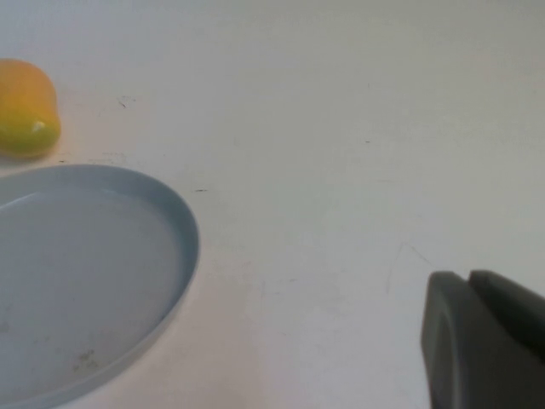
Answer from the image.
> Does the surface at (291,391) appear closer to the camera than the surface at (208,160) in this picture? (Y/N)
Y
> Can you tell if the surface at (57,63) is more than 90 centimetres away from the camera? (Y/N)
N
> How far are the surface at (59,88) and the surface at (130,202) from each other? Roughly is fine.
Straight line: 18 centimetres.
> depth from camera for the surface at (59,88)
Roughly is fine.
I'd estimate 44 centimetres.
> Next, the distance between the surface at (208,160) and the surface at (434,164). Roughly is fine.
Around 16 centimetres, point to point.
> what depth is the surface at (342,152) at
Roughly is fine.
The depth is 38 centimetres.
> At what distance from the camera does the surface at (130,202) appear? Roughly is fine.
The surface at (130,202) sits about 32 centimetres away.
